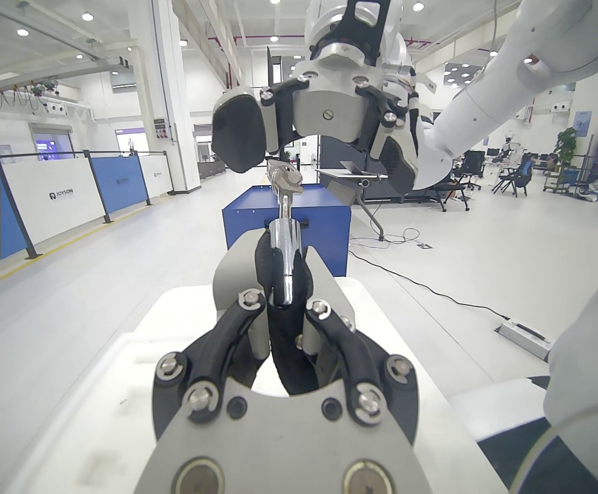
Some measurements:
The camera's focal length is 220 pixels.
[INFO] straight-line distance the lock at (282,263) to the spot at pixel (329,35): 214 mm
[INFO] sensor-to-lock at (282,263) distance: 117 mm
[INFO] nearer item, the spot at pixel (405,314) vs the spot at pixel (190,235): the spot at pixel (405,314)
[INFO] the spot at pixel (167,154) depth (from camera): 5437 mm
[INFO] the spot at pixel (110,403) depth estimate: 311 mm
[INFO] the spot at pixel (405,314) → the spot at pixel (167,154) length: 6133 mm
